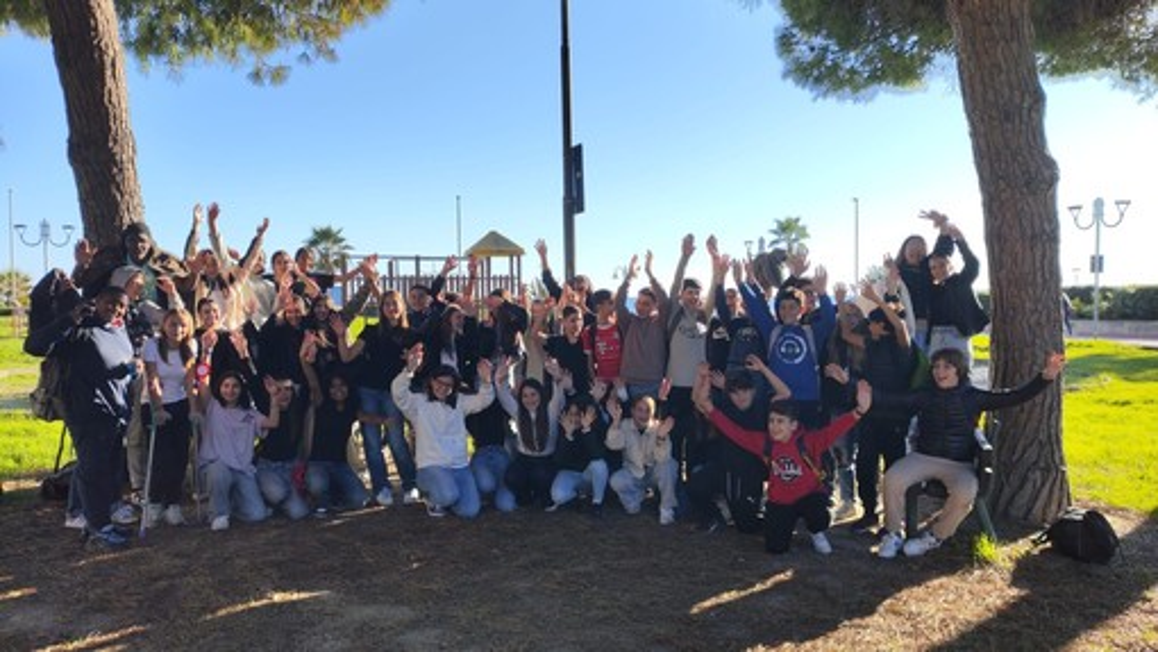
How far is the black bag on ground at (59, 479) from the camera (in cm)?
618.4
